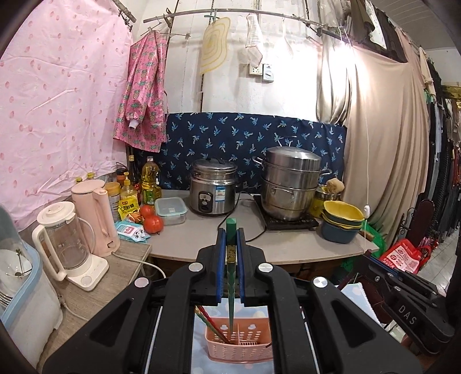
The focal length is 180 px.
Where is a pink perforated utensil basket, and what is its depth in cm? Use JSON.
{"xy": [250, 337], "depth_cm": 30.2}
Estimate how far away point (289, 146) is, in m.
1.056
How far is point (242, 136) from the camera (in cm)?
103.3
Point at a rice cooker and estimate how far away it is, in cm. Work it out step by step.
Location: (213, 177)
Edge pixels: (190, 185), (235, 187)
Size in pixels = √((235 − 190)² + (187 − 185)²) = 45 px
Physical size ≈ 22.1 cm
Distance from the camera = focal length × physical size / size in pixels = 180 × 22.1 / 45 = 88.4 cm
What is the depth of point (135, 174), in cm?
87.5
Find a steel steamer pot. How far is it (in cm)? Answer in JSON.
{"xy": [292, 172], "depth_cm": 72.2}
